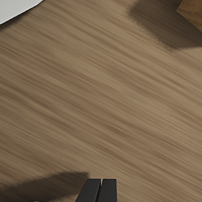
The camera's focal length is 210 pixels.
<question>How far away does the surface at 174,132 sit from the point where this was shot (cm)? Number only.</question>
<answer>11.1</answer>
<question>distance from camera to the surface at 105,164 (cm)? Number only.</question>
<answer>11.5</answer>
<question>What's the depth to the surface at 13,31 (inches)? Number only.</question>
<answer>4.6</answer>
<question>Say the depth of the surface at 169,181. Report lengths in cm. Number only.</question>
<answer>11.2</answer>
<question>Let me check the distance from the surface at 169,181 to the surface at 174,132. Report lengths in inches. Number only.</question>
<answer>1.1</answer>
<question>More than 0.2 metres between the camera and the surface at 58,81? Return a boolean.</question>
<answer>false</answer>
